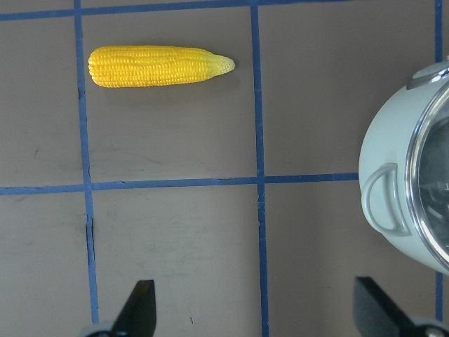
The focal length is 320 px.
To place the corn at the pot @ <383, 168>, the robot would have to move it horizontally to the right in the image.
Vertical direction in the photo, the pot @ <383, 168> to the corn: up.
